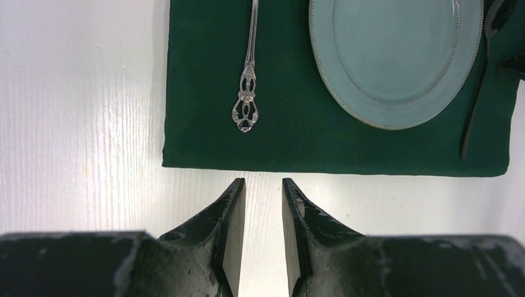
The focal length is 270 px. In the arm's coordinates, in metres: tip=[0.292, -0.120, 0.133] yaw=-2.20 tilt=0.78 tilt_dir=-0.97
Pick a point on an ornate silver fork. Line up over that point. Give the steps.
Ornate silver fork: at (245, 122)
Spot straight below the gripper: (227, 151)
Gap right in the picture ≈ 0.017 m
Gap up in the picture ≈ 0.027 m
Picture right, in the arm's axes = (cos(yaw), sin(yaw)) = (cos(-2.20), sin(-2.20)) = (-0.589, -0.808)
Picture up, in the arm's axes = (-sin(yaw), cos(yaw)) = (0.808, -0.589)
Move = gap right · picture right + gap up · picture up = 0.017 · (-0.589, -0.808) + 0.027 · (0.808, -0.589) = (0.012, -0.030) m
Target = tip + move = (0.292, -0.120) + (0.012, -0.030) = (0.304, -0.150) m
Length of the move = √(0.012² + (-0.030)²) = 0.032 m
Already lined up (within 0.02 m)? 0.032 ≥ 0.02, so no
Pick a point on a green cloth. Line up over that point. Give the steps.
Green cloth: at (305, 138)
Spot straight below the gripper: (227, 151)
Gap right in the picture ≈ 0.082 m
Gap up in the picture ≈ 0.008 m
Picture right, in the arm's axes = (cos(yaw), sin(yaw)) = (cos(-2.20), sin(-2.20)) = (-0.589, -0.808)
Picture up, in the arm's axes = (-sin(yaw), cos(yaw)) = (0.808, -0.589)
Move = gap right · picture right + gap up · picture up = 0.082 · (-0.589, -0.808) + 0.008 · (0.808, -0.589) = (-0.042, -0.071) m
Target = tip + move = (0.292, -0.120) + (-0.042, -0.071) = (0.250, -0.191) m
Length of the move = √((-0.042)² + (-0.071)²) = 0.082 m
Already lined up (within 0.02 m)? 0.082 ≥ 0.02, so no
